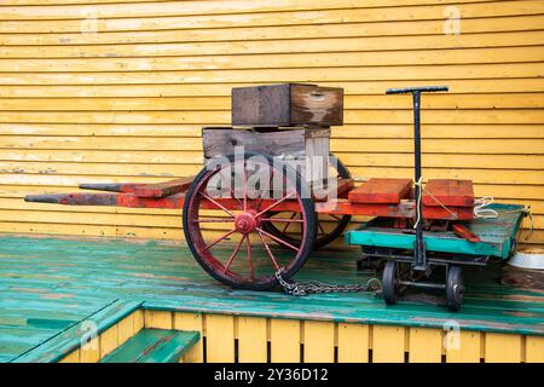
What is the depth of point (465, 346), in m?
4.22
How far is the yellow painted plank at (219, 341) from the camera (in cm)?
462.5
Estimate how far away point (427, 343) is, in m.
4.28
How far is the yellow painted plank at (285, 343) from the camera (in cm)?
450.4
